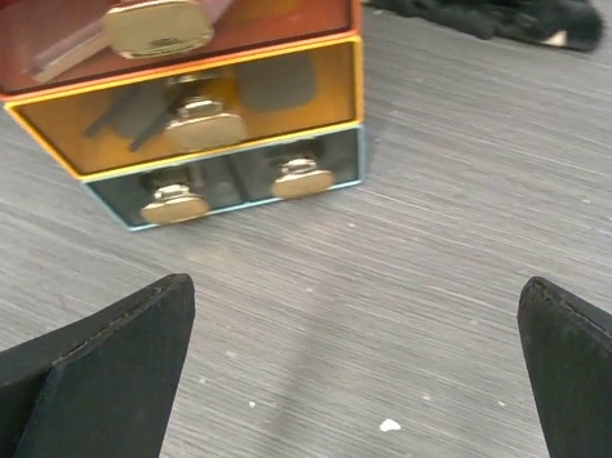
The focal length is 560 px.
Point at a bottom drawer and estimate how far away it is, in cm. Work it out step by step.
Position in the image: (295, 168)
Edges: (108, 208), (362, 152)
Span in the image = sqrt((362 - 108)^2 + (208 - 152)^2) = 260 px
Real span ≈ 16.3 cm
Distance from the camera = focal length * real span / span in the image = 560 * 16.3 / 260 = 35.1 cm
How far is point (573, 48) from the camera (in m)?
0.44
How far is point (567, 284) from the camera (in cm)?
36.2
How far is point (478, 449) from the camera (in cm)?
32.2
